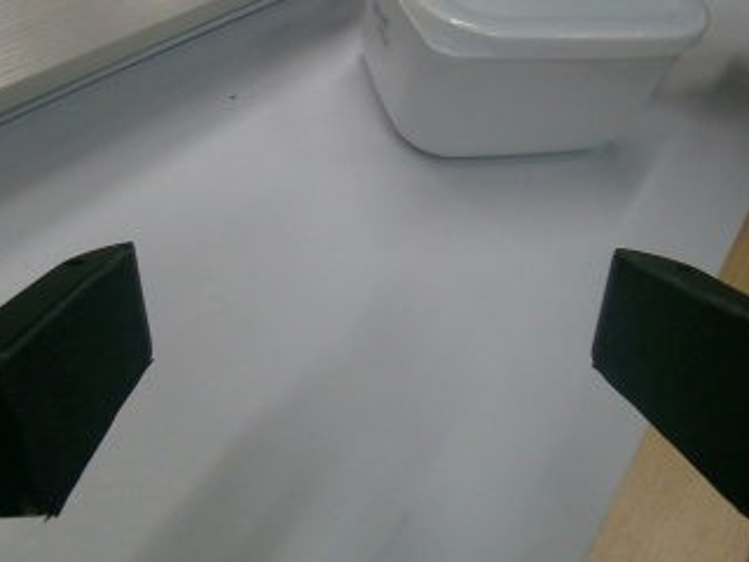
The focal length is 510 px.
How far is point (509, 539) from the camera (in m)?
0.139
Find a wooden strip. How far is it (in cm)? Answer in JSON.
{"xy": [672, 521], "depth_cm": 15.2}
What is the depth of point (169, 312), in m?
0.167
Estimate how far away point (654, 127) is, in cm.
25.9
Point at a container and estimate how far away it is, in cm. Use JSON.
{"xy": [511, 76], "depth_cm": 18.8}
